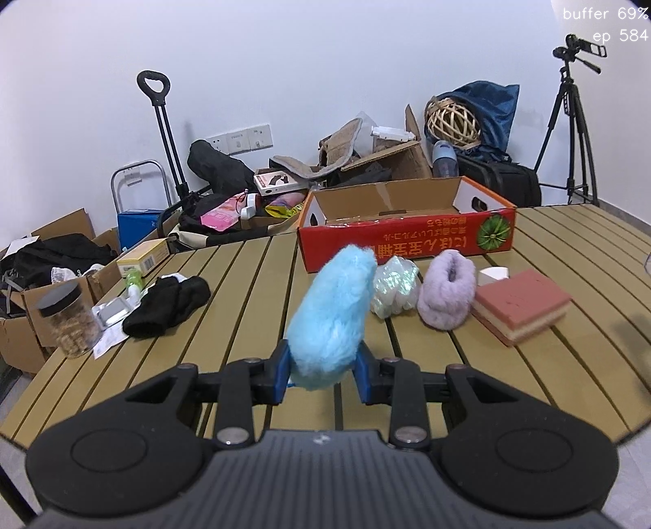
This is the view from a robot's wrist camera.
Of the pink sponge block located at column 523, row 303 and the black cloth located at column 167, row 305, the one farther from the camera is the black cloth.
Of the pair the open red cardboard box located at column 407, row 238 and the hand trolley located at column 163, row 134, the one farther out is the hand trolley.
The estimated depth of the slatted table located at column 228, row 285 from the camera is 46.5 cm.
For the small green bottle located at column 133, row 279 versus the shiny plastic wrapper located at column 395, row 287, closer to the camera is the shiny plastic wrapper.
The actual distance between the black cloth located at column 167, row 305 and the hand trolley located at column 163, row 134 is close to 70.3 cm.
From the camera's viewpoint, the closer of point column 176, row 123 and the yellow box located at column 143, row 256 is the yellow box located at column 143, row 256.
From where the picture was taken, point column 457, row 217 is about 39.1 cm away.
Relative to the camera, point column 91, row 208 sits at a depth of 113.4 cm.
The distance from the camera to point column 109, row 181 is 108.8 cm.
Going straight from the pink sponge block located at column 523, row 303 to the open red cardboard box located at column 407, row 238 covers 19.5 cm.
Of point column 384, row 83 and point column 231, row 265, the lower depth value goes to point column 231, row 265.
